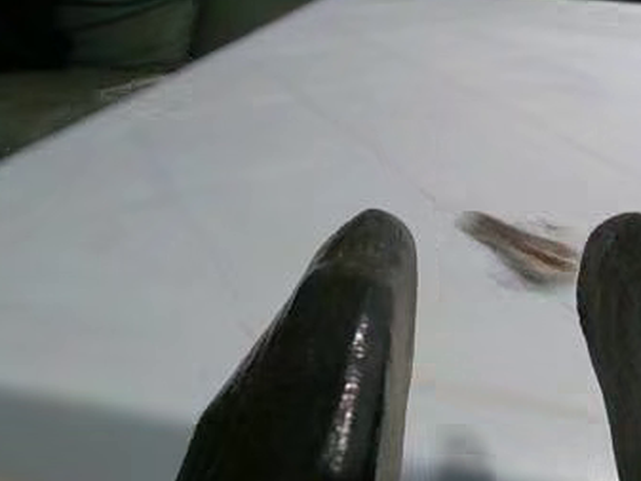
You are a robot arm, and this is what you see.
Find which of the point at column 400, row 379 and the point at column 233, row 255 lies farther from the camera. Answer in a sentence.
For the point at column 400, row 379 versus the point at column 233, row 255, the deeper object is the point at column 233, row 255.
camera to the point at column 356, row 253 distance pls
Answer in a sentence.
The point at column 356, row 253 lies at roughly 3.3 inches from the camera.
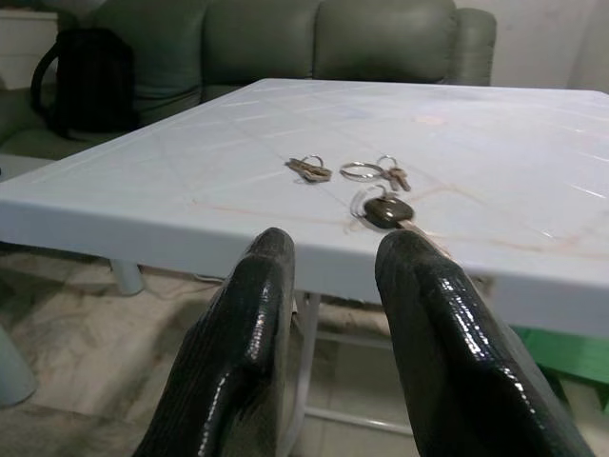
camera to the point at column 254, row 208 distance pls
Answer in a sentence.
The point at column 254, row 208 lies at roughly 11.5 inches from the camera.
